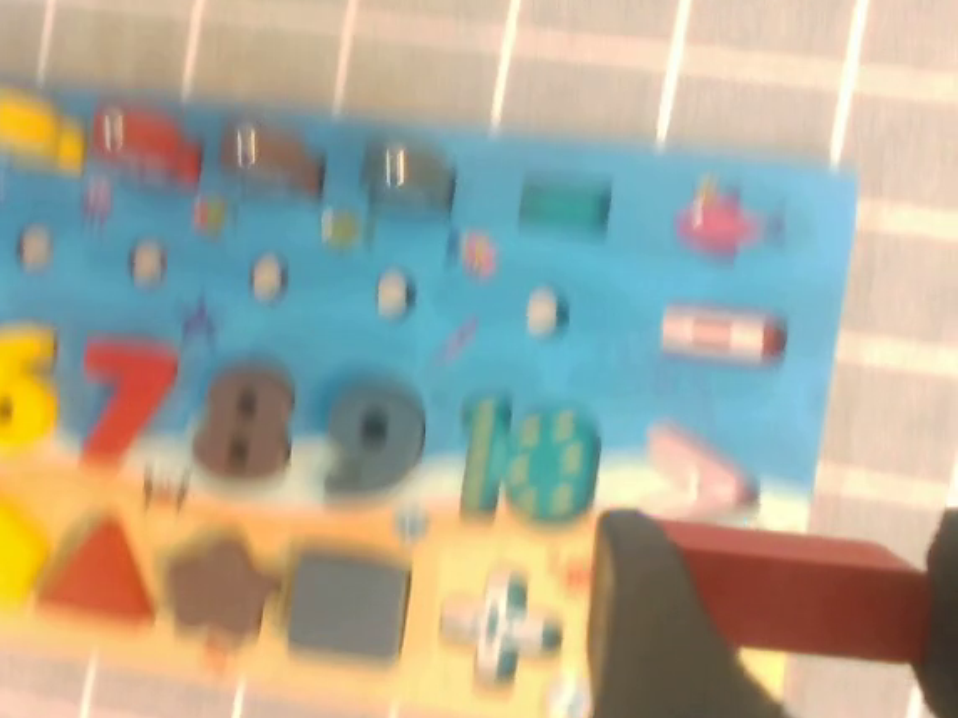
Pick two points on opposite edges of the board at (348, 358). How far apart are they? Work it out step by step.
Real span ≈ 17.9 cm
Edge pixels: (313, 699), (373, 125)
Span in pixels = √((373 - 313)² + (699 - 125)²) = 577 px
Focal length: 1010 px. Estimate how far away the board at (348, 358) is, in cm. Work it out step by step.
Distance = focal length × real span / span in pixels = 1010 × 17.9 / 577 = 31.3 cm
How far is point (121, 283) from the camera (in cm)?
32.3
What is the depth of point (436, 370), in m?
0.307
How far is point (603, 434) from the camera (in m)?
0.300
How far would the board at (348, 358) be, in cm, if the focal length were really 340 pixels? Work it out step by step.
Distance = focal length × real span / span in pixels = 340 × 17.9 / 577 = 10.5 cm
